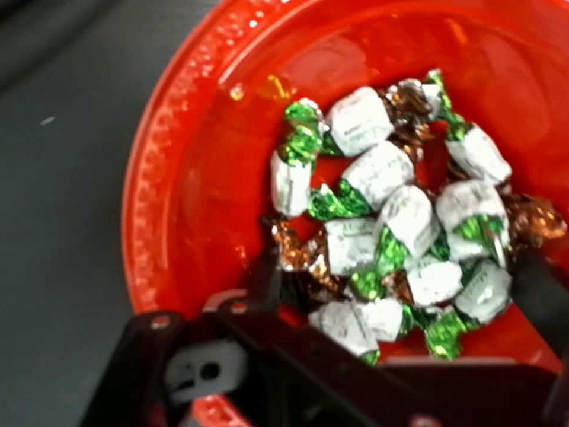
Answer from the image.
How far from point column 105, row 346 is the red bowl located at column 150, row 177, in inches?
roughly 3.0 inches
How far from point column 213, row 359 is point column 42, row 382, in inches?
roughly 3.1 inches
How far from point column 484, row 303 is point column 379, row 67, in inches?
roughly 3.6 inches
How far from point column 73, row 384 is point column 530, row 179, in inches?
roughly 7.1 inches
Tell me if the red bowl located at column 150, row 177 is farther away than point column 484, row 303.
no
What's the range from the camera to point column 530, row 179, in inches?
roughly 6.2 inches
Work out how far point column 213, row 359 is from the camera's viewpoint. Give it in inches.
roughly 4.4 inches
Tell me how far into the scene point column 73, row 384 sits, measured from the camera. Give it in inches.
roughly 6.2 inches
